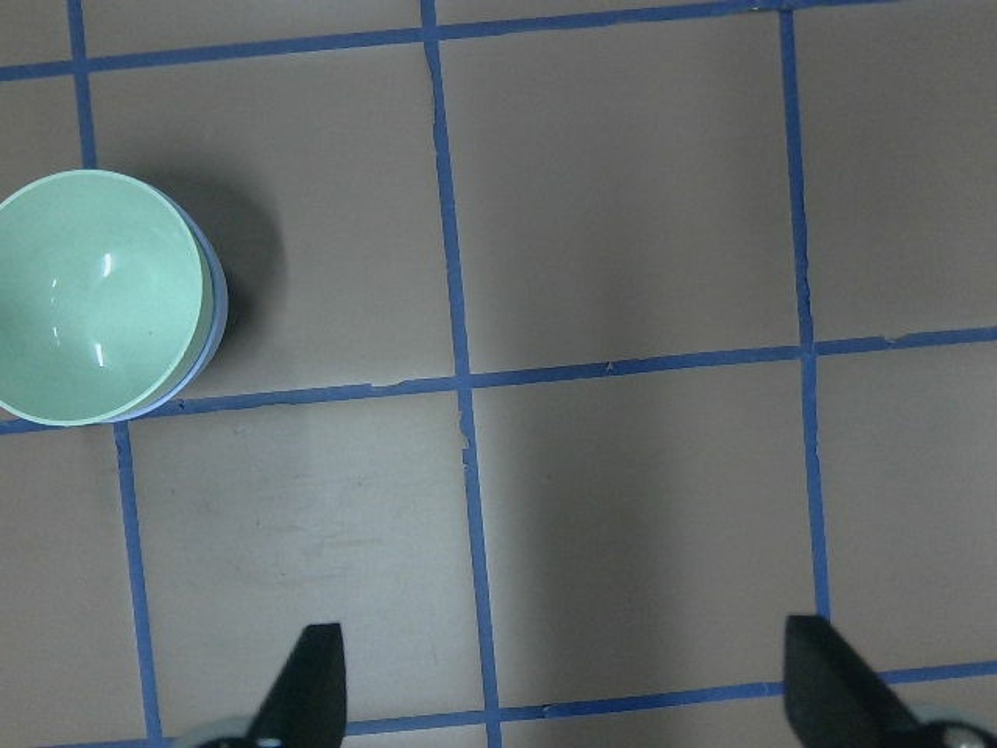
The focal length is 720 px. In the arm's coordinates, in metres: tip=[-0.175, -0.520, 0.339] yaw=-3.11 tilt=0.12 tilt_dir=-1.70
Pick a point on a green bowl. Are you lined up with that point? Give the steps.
Green bowl: at (105, 279)
Spot straight below the gripper: (516, 459)
Offset right in the picture: about -0.275 m
Offset up in the picture: about 0.128 m
Picture right, in the arm's axes = (cos(yaw), sin(yaw)) = (cos(-3.11), sin(-3.11)) = (-1.000, -0.032)
Picture up, in the arm's axes = (-sin(yaw), cos(yaw)) = (0.032, -1.000)
Move = offset right * picture right + offset up * picture up = -0.275 * (-1.000, -0.032) + 0.128 * (0.032, -1.000) = (0.279, -0.119) m
New position = tip + move = (-0.175, -0.520) + (0.279, -0.119) = (0.104, -0.639) m
Length of the move = sqrt(0.279^2 + (-0.119)^2) = 0.303 m
Lined up (within 0.02 m)? 0.303 >= 0.02, so no
